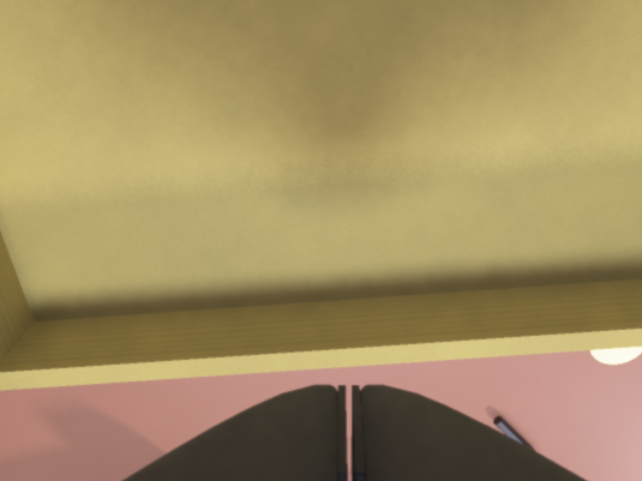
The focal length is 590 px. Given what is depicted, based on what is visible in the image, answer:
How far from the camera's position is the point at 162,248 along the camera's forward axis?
0.579 ft

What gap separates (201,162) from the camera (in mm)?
164

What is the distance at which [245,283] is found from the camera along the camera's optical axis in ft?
0.594

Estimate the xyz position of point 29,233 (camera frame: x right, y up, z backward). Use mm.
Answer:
(-85, 2, -175)

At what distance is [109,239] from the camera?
6.90 inches

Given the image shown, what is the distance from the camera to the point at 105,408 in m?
0.208

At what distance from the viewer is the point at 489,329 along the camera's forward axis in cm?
16.2

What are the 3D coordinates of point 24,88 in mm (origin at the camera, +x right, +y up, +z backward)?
(-77, 39, -156)

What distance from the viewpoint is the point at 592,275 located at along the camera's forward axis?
0.177 m

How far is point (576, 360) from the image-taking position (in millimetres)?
195

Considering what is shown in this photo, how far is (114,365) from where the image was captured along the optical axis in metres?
0.164

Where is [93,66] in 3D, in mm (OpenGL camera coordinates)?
(-58, 44, -154)
